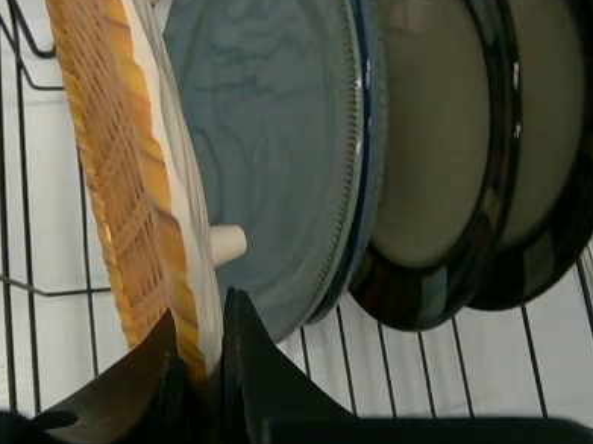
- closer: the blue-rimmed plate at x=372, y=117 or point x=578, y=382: The blue-rimmed plate at x=372, y=117
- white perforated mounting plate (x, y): Not in the image
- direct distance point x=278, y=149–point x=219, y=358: 17 cm
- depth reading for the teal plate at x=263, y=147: 28 cm
